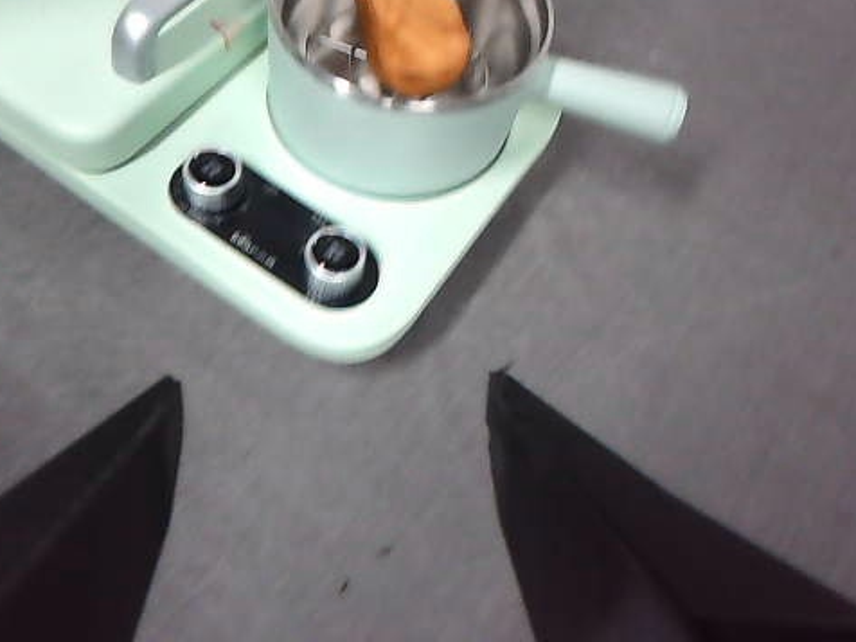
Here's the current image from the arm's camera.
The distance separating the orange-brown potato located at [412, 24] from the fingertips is 34 cm.
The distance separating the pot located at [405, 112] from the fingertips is 29 cm.
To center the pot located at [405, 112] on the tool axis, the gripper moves 4 cm to the right and 3 cm down.
